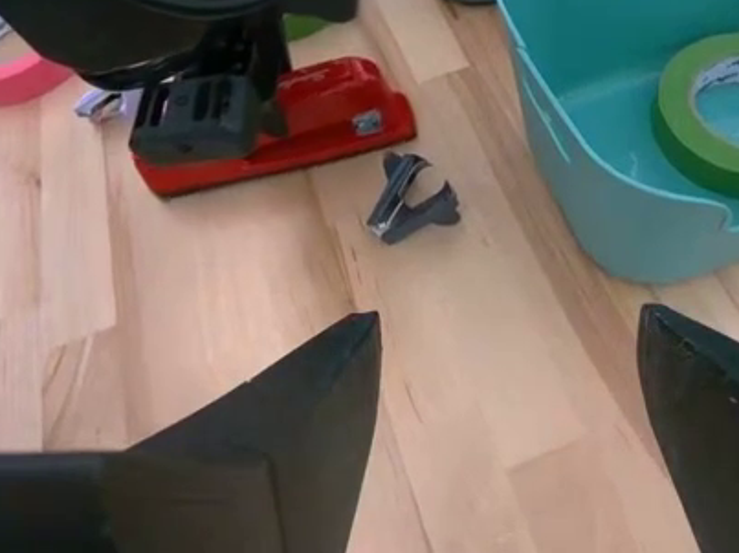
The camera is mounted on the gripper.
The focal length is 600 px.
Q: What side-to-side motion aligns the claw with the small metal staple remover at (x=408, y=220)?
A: 4.2 cm to the left
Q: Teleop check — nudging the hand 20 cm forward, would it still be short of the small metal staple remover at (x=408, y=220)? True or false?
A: true
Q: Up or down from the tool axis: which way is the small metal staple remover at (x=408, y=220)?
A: down
